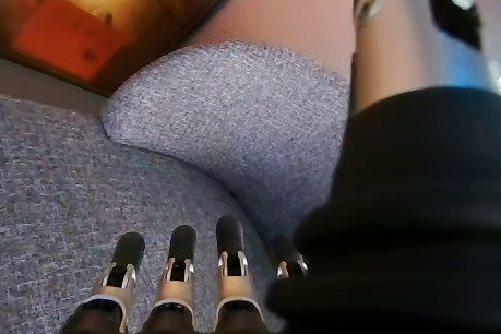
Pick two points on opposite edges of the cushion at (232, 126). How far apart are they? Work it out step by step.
Real size ≈ 29.9 cm
Edge pixels: (204, 170), (283, 49)
Size in pixels = √((283 − 204)² + (170 − 49)²) = 145 px
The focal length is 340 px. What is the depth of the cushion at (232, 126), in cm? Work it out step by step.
Distance from the camera = focal length × real size ÷ size in pixels = 340 × 29.9 ÷ 145 = 70.1 cm
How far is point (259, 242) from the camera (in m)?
0.771
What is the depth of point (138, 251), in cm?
12.6
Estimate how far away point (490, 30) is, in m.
0.731
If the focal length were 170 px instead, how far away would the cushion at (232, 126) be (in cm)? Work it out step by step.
Distance from the camera = focal length × real size ÷ size in pixels = 170 × 29.9 ÷ 145 = 35.1 cm
